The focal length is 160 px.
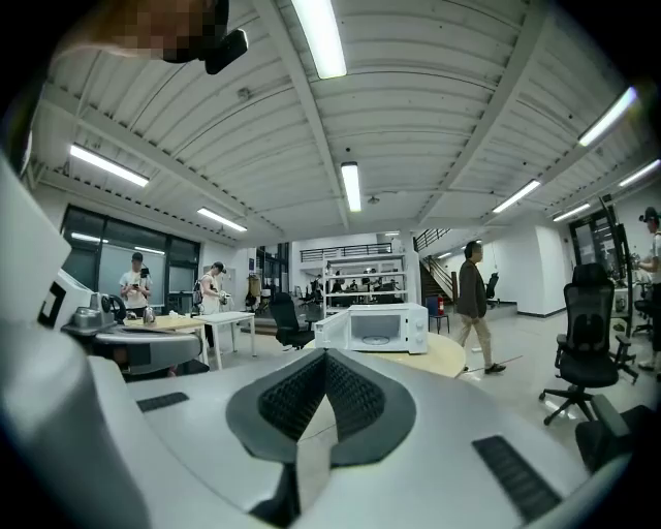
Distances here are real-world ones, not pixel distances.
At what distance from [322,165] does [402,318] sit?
2.247 metres

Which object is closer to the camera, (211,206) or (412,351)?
(412,351)

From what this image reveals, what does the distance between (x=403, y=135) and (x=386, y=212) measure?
83.17 inches

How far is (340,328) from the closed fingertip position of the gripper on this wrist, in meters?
0.680

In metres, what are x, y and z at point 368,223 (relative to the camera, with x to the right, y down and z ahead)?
(1.085, -1.288, 4.004)

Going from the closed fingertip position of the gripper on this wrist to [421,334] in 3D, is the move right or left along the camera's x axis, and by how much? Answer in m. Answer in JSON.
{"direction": "right", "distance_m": 0.495}

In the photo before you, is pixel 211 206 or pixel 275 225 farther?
pixel 275 225

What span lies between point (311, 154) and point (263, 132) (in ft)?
2.199

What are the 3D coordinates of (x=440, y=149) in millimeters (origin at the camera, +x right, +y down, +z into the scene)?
(1551, -1686, 1539)

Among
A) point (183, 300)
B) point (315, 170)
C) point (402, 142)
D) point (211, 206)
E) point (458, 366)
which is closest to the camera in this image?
point (458, 366)

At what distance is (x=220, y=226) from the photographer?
366.3 cm

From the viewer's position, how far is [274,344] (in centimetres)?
305.7

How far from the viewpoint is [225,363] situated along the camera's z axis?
6.657 feet

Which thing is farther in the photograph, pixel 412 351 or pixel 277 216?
pixel 277 216

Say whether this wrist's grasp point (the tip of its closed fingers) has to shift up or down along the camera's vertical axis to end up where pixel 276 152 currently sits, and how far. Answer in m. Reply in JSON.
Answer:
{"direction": "up", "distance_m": 1.616}

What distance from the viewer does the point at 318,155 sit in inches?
71.88

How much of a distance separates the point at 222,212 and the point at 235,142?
6.581ft

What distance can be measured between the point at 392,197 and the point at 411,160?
1.035m

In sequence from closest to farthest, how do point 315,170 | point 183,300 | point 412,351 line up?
point 412,351 → point 315,170 → point 183,300

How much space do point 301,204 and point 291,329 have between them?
2.390 meters

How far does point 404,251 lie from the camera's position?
3439 mm

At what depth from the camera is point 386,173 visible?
7.117 ft

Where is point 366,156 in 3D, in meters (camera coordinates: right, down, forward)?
(0.535, -1.603, 1.850)

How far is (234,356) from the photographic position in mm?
2312

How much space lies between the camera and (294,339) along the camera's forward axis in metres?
2.052

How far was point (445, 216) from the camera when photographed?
3472 millimetres

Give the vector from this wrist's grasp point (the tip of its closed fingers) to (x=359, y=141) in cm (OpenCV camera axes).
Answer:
(40.9, -168.1, 148.3)
